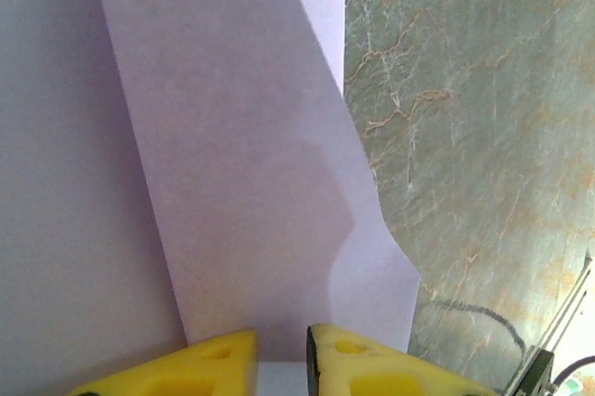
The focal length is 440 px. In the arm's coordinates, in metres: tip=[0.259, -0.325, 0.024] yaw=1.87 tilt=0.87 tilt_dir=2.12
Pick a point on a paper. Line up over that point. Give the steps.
Paper: pixel (280, 246)
Spot straight below the gripper: (271, 344)
Error right in the image ≈ 0.003 m
Error up in the image ≈ 0.022 m
Image right, in the arm's axes = (cos(yaw), sin(yaw)) = (cos(1.87), sin(1.87)) = (-0.295, 0.956)
Image up, in the arm's axes = (-sin(yaw), cos(yaw)) = (-0.956, -0.295)
Move = error right × image right + error up × image up = 0.003 × (-0.295, 0.956) + 0.022 × (-0.956, -0.295) = (-0.022, -0.004) m
Goal = tip + move = (0.259, -0.325) + (-0.022, -0.004) = (0.237, -0.329) m
Distance to move = √((-0.022)² + (-0.004)²) = 0.022 m
Lined up to begin with (within 0.02 m)? 0.022 ≥ 0.02, so no
